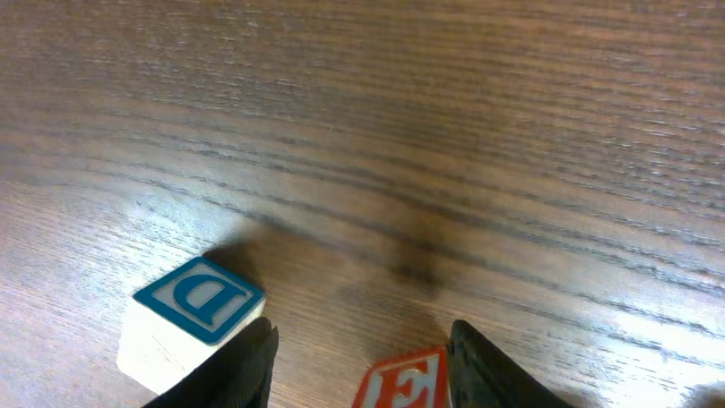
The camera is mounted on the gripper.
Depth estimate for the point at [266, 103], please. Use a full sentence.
The camera sees the point at [266, 103] at a depth of 11.0 cm.

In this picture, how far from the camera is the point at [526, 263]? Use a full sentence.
Along the camera's viewing axis, the point at [526, 263] is 10.0 cm out.

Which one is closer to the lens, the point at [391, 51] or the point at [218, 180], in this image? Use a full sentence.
Between the point at [391, 51] and the point at [218, 180], the one that comes first in depth is the point at [391, 51].

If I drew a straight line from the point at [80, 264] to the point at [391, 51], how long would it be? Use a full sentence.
The point at [80, 264] and the point at [391, 51] sit about 15.3 cm from each other.

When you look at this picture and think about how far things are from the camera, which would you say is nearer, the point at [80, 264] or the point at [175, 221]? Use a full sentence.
Between the point at [80, 264] and the point at [175, 221], the one that comes first in depth is the point at [175, 221].

